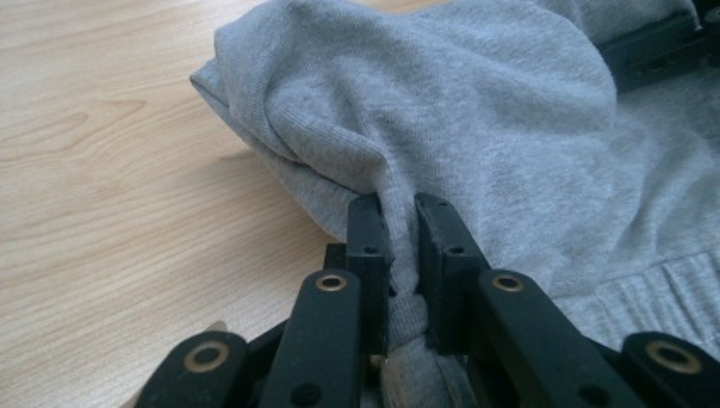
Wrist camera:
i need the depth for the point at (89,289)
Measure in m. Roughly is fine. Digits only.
0.13
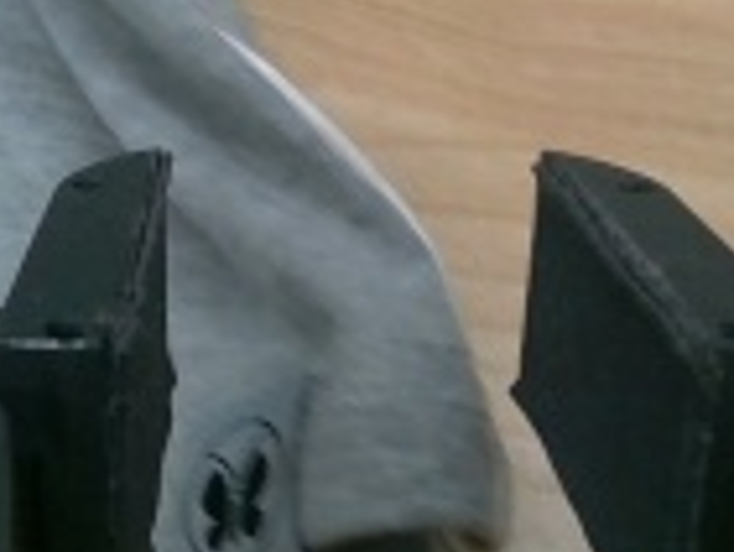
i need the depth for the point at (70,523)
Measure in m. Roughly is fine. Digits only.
0.07
